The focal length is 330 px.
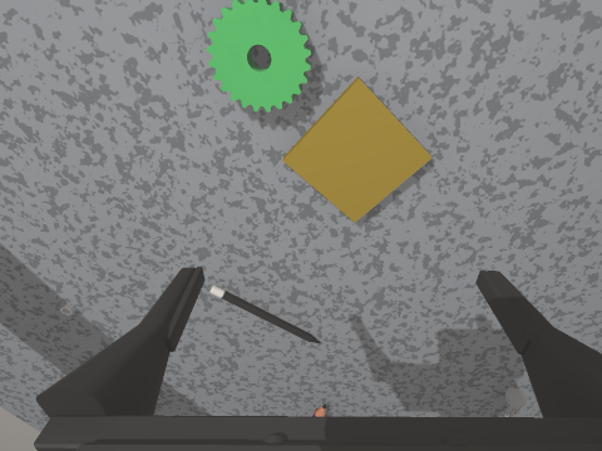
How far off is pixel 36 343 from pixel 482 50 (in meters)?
0.47

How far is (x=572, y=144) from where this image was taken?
7.99 inches

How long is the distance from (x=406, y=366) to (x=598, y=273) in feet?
0.61

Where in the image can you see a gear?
[241,63]

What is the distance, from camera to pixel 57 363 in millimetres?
374

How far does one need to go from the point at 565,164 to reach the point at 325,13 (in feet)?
0.60

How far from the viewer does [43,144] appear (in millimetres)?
236

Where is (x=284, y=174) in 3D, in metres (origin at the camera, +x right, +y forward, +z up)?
(-0.011, 0.232, 0.036)

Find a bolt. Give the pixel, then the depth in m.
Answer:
(514, 401), 0.327 m

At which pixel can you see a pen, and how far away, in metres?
(262, 315), 0.299 metres

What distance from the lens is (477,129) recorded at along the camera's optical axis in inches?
8.02

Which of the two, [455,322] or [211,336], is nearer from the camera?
[455,322]

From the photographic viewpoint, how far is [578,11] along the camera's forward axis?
16.7cm

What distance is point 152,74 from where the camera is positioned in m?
0.20

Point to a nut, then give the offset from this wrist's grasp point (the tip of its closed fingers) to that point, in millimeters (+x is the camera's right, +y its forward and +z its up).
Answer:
(68, 310), offset (-228, 200, -60)

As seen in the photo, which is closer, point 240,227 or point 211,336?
point 240,227

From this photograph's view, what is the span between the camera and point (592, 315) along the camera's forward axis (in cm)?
27.7

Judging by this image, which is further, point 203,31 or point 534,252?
point 534,252

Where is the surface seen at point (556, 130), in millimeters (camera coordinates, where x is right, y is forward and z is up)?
(162, 199, 60)

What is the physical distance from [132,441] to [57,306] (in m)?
0.33

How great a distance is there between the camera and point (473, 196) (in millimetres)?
228

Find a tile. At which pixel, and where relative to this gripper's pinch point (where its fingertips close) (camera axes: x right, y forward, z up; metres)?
(356,152), offset (0.022, 0.092, 0.065)
